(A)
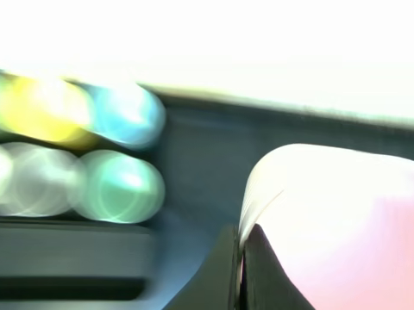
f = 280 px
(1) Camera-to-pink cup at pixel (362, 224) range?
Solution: 128 millimetres
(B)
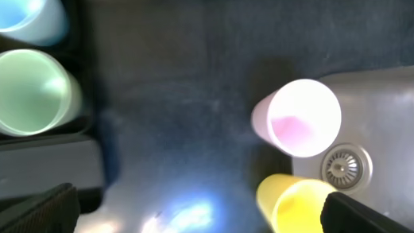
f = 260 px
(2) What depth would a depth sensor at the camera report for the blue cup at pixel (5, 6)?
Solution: 242 millimetres
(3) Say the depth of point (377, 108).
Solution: 399 millimetres
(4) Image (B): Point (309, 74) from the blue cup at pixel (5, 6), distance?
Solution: 376 millimetres
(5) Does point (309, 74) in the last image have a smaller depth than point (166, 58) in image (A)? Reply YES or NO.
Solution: NO
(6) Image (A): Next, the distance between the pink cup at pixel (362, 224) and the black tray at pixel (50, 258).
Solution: 347 millimetres
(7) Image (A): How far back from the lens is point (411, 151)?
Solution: 443 millimetres
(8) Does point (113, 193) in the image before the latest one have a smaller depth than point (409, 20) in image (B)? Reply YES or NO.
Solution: YES
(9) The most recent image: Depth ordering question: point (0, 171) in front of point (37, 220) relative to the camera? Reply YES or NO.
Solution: NO
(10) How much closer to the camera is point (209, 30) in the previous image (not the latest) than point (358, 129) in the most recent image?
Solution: 65 millimetres
